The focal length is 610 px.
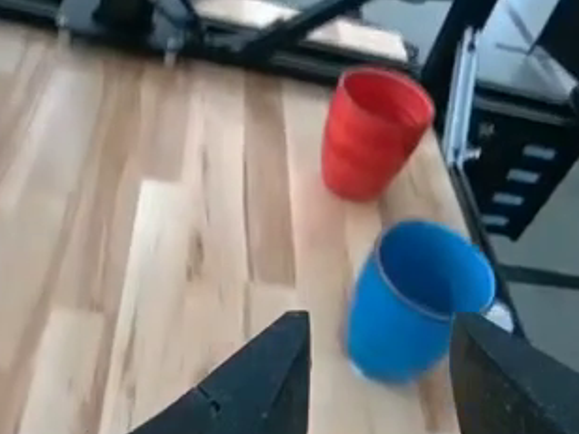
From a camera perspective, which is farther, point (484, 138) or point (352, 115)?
point (484, 138)

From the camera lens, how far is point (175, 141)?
0.58 metres

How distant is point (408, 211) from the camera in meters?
0.60

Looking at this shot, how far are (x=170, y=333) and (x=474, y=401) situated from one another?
36.5 cm

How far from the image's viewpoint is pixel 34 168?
51.5cm

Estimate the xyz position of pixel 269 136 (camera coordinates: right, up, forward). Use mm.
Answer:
(-19, 82, 627)

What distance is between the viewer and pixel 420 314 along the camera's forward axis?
0.37 m

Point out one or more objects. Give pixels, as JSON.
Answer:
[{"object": "blue mug", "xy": [414, 299]}]

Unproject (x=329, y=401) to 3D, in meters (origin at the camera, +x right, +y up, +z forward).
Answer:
(0.029, -0.130, 0.427)

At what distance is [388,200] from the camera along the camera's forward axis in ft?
1.98

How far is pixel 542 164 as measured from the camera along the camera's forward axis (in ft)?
2.63

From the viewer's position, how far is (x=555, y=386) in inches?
2.93

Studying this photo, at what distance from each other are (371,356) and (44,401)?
0.699 feet

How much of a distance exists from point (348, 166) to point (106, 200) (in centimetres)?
20.7

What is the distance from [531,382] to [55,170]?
501 mm

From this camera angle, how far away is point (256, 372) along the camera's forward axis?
7.9 centimetres

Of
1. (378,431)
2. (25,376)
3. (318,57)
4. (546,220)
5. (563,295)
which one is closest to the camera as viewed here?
(25,376)

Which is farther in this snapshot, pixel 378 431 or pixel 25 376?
pixel 378 431
